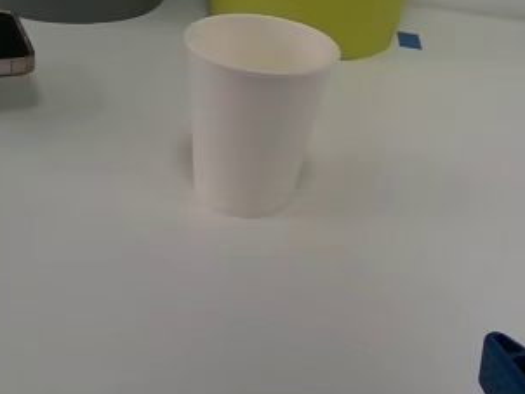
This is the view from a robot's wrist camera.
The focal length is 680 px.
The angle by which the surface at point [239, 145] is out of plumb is 11°.
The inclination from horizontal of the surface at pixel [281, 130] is 80°.
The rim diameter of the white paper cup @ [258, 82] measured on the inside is 6.4 cm.
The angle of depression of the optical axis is 34°.
